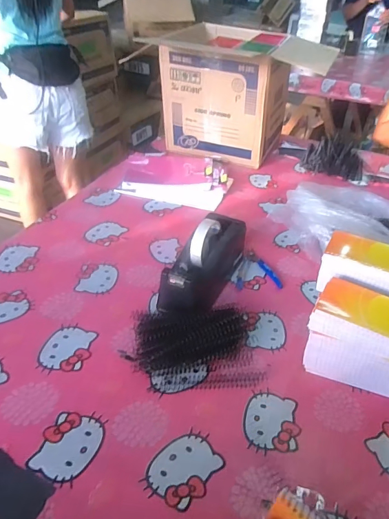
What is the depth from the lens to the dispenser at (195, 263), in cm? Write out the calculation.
Edge pixels: (234, 218), (171, 313)
Physical size parallel to the image plane: about 19.6 cm
Size in pixels = sqrt((234 - 171)^2 + (313 - 218)^2) = 114 px
Focal length: about 390 px
Depth = focal length * physical size / size in pixels = 390 * 19.6 / 114 = 67.1 cm
